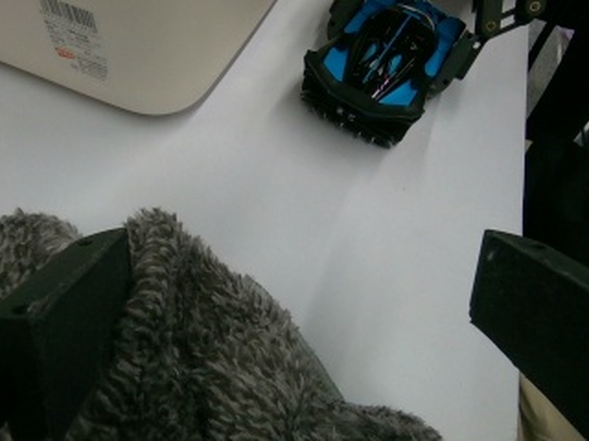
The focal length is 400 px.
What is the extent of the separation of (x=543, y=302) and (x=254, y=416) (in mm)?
72

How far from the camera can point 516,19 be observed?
0.770ft

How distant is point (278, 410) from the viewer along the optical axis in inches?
4.16

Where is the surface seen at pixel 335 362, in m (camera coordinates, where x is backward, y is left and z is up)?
(-0.170, -0.017, -0.060)

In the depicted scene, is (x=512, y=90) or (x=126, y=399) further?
(x=512, y=90)

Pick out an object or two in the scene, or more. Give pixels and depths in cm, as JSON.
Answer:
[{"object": "white bin", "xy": [98, 56], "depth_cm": 17.3}]

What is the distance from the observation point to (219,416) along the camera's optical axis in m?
0.104

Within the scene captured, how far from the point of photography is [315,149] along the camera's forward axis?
0.226 metres

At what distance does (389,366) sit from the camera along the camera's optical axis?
17.4 cm

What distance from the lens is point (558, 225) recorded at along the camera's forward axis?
1.032 feet

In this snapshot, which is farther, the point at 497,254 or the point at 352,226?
the point at 352,226

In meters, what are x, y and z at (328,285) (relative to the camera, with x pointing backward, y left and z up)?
(-0.187, -0.015, -0.030)

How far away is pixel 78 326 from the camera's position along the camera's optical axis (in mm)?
70

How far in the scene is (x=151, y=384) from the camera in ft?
0.278

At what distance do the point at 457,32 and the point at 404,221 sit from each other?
0.424 feet

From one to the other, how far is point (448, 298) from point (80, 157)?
0.640 ft

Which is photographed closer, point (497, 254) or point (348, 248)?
point (497, 254)

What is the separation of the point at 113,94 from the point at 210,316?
0.136 meters
